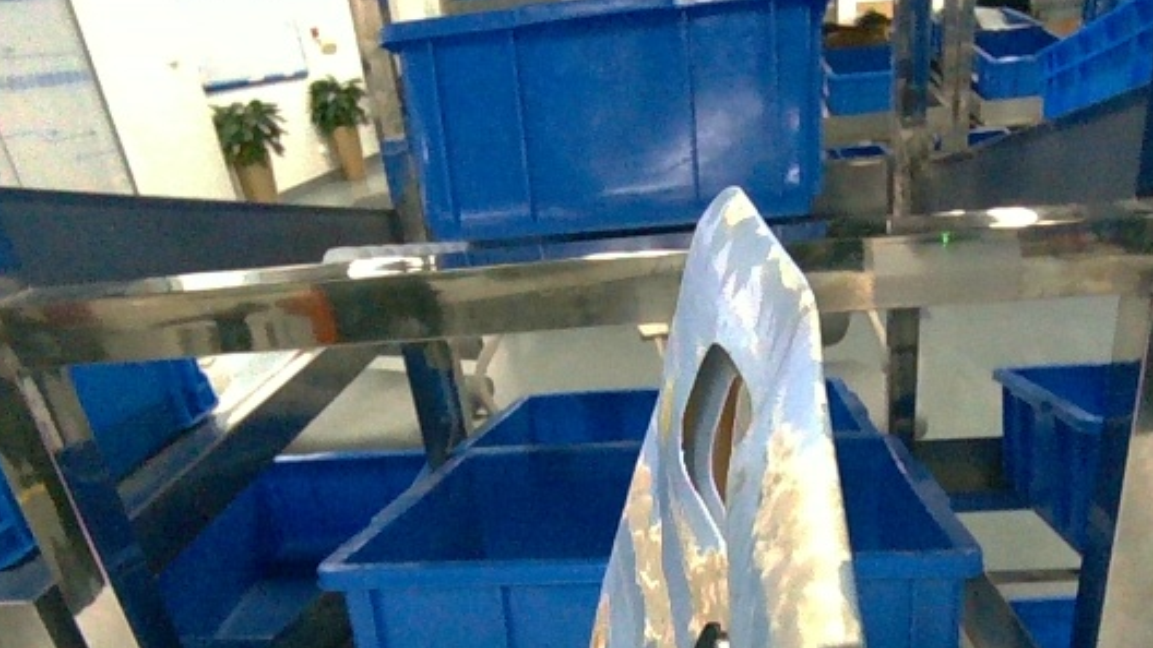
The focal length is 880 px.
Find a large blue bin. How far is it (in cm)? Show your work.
Location: (586, 112)
Endpoints: (408, 130), (819, 94)
Size in the image = √((819 - 408)² + (130 - 94)²) = 413 px
Actual size ≈ 32.4 cm
Depth = focal length × actual size / size in the image = 880 × 32.4 / 413 = 69.0 cm
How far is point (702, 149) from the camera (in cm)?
68.9
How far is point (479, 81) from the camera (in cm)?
67.9
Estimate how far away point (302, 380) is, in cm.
90.0
